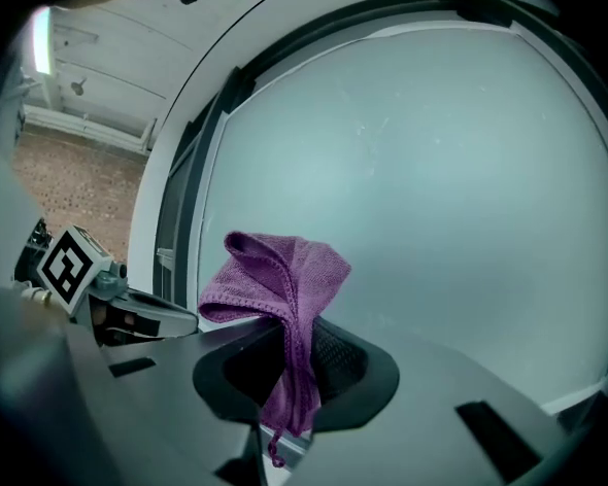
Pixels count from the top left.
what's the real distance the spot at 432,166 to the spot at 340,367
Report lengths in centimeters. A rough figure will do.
About 34 cm.
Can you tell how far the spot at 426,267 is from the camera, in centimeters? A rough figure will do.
About 22 cm.
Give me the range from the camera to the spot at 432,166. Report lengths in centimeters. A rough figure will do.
About 23 cm.
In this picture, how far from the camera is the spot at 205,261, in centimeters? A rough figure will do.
About 66 cm.
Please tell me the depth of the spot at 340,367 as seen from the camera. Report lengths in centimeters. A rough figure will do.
About 6 cm.
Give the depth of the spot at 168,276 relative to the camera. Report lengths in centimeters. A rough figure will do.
About 100 cm.
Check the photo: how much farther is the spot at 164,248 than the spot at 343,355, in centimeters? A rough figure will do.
About 93 cm.
